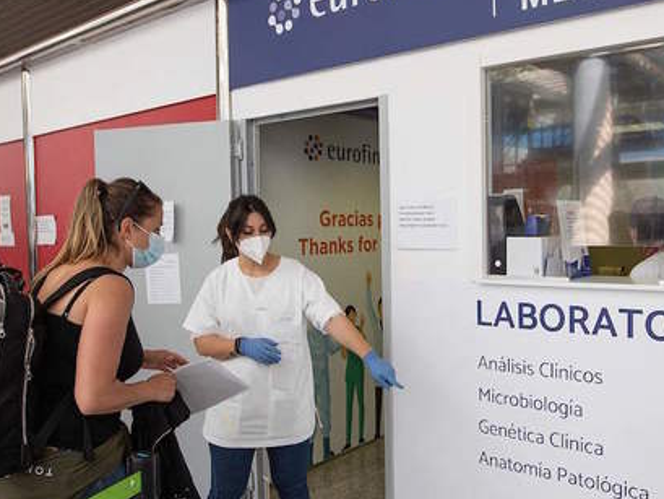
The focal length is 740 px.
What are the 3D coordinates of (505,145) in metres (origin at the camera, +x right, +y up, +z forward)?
(0.64, 0.38, 2.86)

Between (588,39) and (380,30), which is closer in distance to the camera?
(588,39)

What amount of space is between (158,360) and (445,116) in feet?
4.74

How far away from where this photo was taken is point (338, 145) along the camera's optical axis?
4.50m

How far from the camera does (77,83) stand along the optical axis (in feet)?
15.6

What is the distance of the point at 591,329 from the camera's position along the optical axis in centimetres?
257

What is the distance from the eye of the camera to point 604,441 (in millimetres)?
2553

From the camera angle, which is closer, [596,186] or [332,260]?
[596,186]

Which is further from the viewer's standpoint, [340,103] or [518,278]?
[340,103]

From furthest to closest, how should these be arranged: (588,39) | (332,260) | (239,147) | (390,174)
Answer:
1. (332,260)
2. (239,147)
3. (390,174)
4. (588,39)

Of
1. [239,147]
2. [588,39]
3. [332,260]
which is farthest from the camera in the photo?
[332,260]

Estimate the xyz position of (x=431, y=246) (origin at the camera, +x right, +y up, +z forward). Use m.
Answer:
(0.38, 0.01, 2.95)

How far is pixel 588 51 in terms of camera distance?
102 inches

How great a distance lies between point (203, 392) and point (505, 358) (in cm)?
128

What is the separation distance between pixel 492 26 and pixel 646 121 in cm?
62

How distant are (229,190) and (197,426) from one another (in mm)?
1172

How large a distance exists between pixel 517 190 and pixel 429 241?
1.21ft

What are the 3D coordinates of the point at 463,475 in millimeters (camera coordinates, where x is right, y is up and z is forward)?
(500, -869, 2883)

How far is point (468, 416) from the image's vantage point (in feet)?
9.40

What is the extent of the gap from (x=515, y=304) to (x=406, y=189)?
64cm

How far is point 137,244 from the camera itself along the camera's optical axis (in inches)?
74.3

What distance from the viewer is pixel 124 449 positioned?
1.72m

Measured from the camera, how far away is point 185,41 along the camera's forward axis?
156 inches
